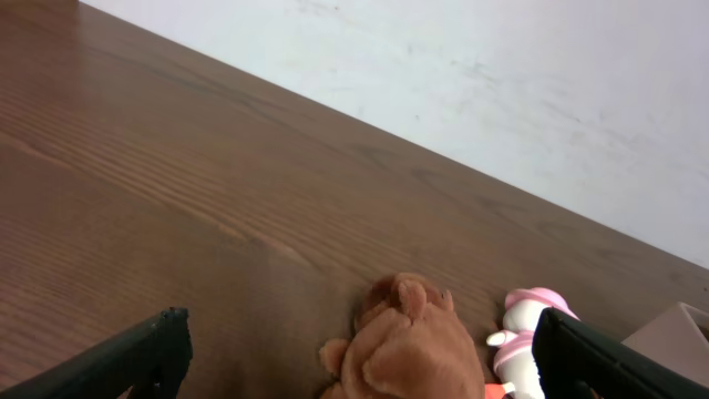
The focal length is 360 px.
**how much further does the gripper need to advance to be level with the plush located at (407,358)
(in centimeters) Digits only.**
5.7

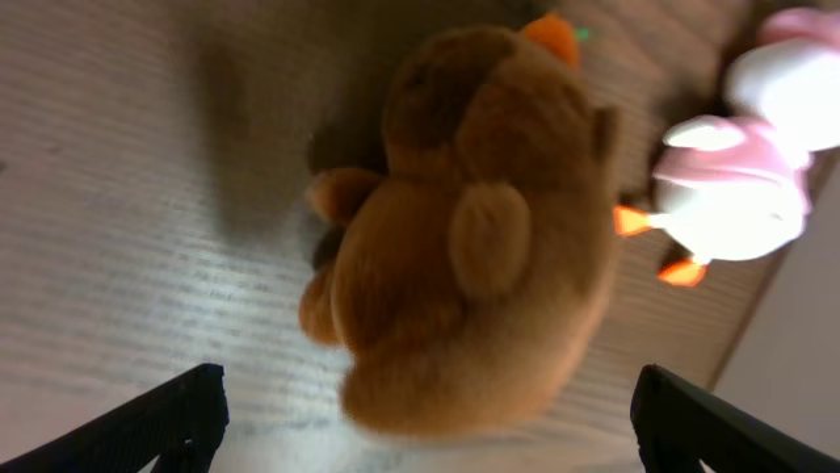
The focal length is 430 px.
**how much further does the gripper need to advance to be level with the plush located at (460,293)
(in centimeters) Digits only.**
1.0

